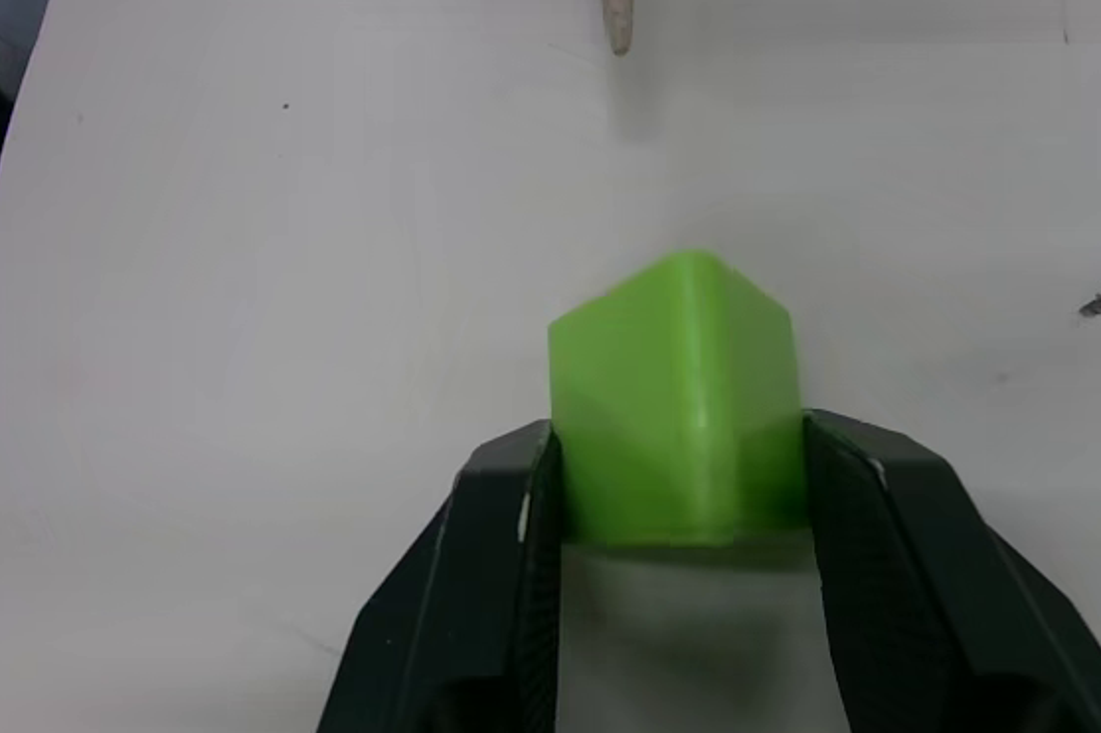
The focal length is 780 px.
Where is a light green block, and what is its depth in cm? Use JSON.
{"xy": [678, 402], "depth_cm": 7.9}
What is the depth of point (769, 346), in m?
0.09
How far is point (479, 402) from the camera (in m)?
0.10
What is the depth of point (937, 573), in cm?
6.3
